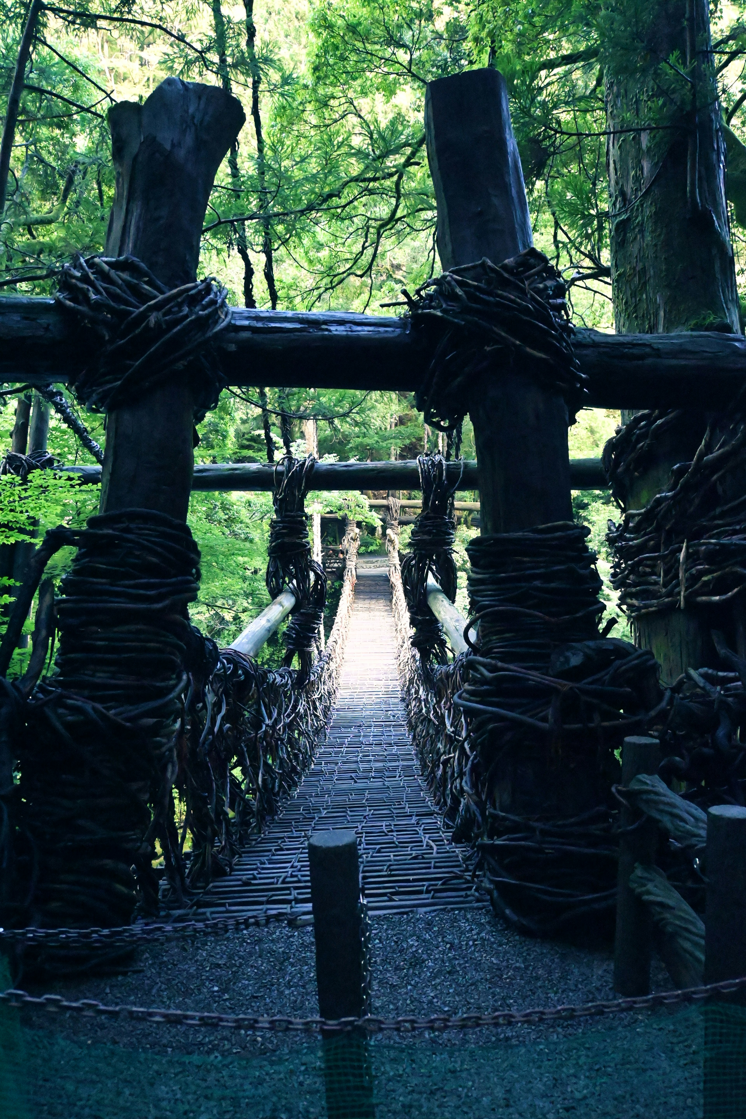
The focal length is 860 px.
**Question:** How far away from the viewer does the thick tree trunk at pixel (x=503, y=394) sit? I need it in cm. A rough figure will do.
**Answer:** 369

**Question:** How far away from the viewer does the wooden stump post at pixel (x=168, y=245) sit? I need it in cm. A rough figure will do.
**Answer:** 372

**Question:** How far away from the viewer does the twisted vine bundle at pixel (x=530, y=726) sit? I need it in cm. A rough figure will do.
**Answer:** 334

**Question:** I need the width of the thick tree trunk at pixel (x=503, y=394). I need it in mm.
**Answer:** 343

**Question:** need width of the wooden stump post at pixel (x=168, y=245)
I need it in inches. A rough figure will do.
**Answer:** 15

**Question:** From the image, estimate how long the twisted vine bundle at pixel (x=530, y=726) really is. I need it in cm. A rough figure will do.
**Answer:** 159

